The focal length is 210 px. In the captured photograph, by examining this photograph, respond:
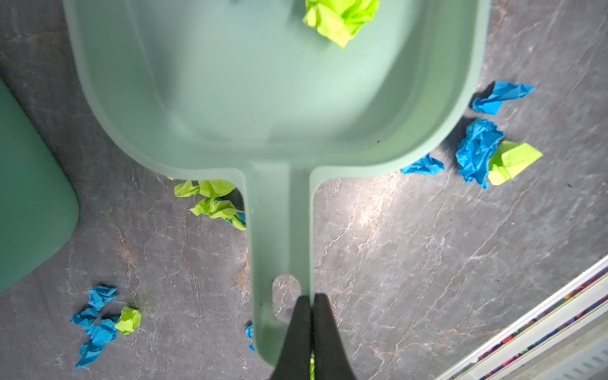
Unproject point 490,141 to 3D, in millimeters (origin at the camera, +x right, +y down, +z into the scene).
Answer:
(103, -24, 120)

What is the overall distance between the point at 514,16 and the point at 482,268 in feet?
0.55

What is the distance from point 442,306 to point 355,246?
107mm

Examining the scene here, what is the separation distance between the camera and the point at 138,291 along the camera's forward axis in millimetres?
203

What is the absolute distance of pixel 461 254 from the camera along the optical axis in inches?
6.91

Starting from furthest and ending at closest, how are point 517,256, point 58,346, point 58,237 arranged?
point 58,346 > point 517,256 > point 58,237

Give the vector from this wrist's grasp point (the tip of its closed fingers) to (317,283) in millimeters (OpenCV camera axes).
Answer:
(9, 30, 98)

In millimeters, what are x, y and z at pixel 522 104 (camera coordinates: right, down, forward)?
(132, -47, 131)

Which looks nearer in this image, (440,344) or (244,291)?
(244,291)

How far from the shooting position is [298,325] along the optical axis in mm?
76

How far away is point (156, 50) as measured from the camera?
0.337 ft

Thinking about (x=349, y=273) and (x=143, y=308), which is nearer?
(x=349, y=273)

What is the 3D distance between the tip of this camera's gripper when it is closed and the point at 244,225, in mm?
72

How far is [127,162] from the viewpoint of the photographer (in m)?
0.15

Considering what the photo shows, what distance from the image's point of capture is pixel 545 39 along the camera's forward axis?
0.12m

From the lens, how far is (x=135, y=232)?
176mm

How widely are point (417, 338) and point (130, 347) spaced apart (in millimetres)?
311

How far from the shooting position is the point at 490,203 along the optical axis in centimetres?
15.7

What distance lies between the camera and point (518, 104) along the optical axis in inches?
5.15

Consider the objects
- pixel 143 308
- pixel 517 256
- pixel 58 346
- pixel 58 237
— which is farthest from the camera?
pixel 58 346

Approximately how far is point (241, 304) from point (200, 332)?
64 mm

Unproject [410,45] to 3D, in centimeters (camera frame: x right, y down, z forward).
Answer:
(4.7, -6.0, 9.8)

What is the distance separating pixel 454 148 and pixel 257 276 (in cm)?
14.2

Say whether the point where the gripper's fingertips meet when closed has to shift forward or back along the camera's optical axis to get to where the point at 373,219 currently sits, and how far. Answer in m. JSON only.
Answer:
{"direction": "forward", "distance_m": 0.071}

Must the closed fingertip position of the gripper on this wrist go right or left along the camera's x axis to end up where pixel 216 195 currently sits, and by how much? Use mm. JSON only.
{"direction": "left", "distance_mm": 61}

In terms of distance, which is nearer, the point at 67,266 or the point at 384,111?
the point at 384,111

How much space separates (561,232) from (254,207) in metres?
0.23
